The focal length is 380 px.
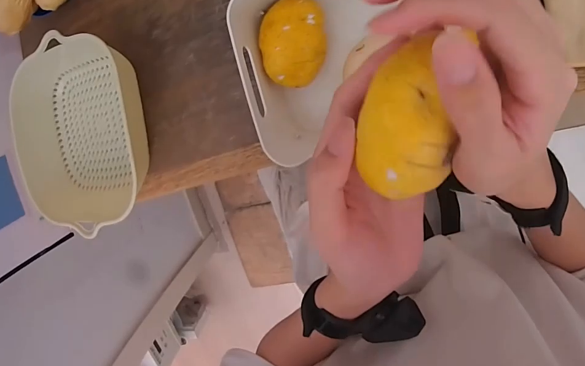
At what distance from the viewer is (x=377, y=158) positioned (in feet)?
0.564

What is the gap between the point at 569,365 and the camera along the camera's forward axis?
0.612 ft

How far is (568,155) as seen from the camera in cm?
112.9

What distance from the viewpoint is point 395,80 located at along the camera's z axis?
15.2cm

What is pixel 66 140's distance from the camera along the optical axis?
0.495 meters

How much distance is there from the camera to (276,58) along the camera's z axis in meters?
0.354

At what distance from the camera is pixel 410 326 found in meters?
0.281

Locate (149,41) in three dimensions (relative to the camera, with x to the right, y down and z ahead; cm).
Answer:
(-18.7, -16.9, 42.5)

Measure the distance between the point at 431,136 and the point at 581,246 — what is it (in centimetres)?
25.3

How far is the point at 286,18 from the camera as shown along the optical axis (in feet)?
1.096

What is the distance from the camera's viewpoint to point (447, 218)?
368 millimetres

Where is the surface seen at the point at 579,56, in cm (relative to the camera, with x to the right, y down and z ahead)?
(31.5, -14.6, 31.8)

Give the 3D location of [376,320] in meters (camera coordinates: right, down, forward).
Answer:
(0.064, 0.111, 0.286)
